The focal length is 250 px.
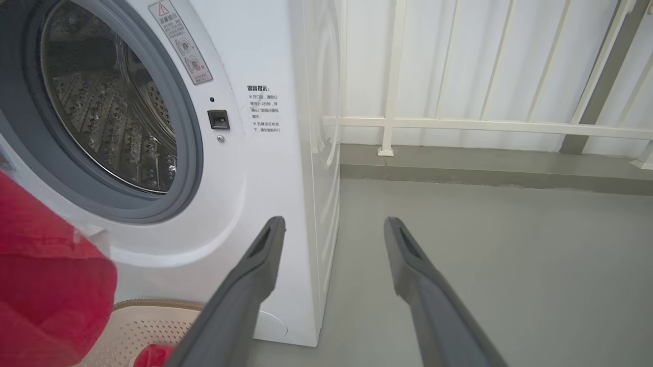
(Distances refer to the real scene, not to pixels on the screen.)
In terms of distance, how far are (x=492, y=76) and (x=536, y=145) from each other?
1.726 ft

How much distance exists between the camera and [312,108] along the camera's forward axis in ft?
1.049

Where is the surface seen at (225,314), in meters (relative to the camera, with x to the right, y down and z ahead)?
(-0.025, 0.028, 0.064)

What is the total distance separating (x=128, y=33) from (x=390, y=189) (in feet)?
3.197

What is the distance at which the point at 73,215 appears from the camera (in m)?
0.427

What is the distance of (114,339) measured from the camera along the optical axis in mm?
464

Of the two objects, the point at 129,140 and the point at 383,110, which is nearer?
the point at 129,140

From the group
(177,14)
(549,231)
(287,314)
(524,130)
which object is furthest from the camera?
(524,130)

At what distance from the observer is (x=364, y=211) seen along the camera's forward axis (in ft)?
3.140

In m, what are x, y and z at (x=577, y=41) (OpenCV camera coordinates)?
(1.093, -0.703, 1.012)

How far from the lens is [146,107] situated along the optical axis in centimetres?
71.2

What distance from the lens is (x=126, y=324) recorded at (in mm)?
478

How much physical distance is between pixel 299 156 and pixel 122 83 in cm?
66.5

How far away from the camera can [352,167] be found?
1163mm

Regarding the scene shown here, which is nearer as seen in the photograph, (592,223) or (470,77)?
(592,223)

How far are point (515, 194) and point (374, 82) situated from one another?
784mm

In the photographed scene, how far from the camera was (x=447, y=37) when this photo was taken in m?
1.069

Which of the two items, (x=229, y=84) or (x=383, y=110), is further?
(x=383, y=110)

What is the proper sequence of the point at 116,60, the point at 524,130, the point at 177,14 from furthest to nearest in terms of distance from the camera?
the point at 524,130
the point at 116,60
the point at 177,14

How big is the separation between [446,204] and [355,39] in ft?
2.671

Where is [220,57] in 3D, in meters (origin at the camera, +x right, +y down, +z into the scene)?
(-0.100, -0.141, 0.240)

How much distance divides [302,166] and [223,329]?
246mm

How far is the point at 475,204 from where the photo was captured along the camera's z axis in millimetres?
980
